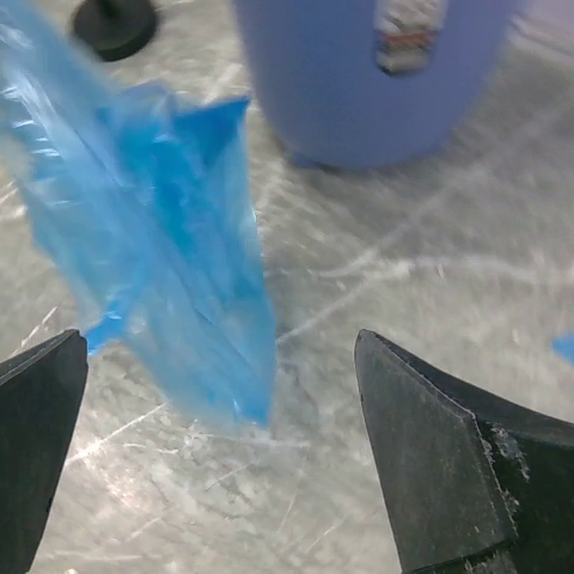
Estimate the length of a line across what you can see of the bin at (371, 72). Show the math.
Physical span ≈ 17.5 cm
Edges: (252, 84), (482, 84)
Span in pixels = 482 − 252 = 230 px
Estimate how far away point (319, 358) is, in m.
0.388
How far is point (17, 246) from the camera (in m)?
0.473
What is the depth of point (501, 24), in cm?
28.8
